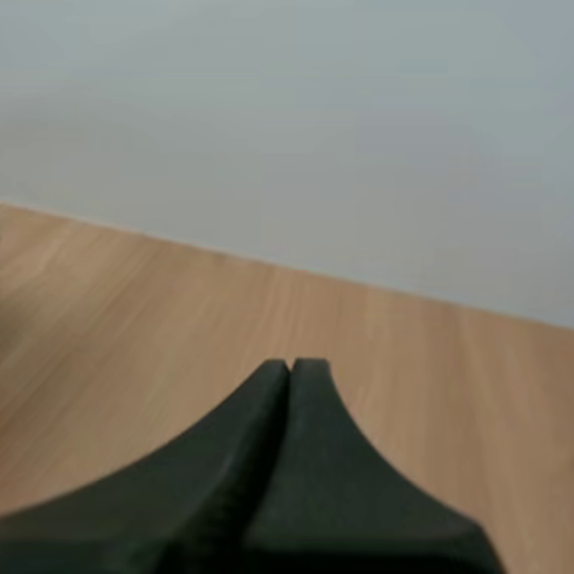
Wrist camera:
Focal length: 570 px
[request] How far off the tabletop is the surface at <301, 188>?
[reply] Approx. 2.8 inches.
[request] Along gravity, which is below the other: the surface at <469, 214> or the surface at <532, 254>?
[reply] The surface at <532, 254>.
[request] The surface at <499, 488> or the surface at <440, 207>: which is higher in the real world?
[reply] The surface at <440, 207>.
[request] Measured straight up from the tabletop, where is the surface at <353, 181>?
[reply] Approx. 3.5 inches.
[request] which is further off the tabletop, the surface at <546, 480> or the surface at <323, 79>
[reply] The surface at <323, 79>.
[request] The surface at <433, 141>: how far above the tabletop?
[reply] Approx. 5.4 inches.
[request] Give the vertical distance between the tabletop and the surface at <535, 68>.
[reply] Approx. 8.2 inches.
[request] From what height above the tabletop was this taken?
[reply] Approx. 9.7 inches.
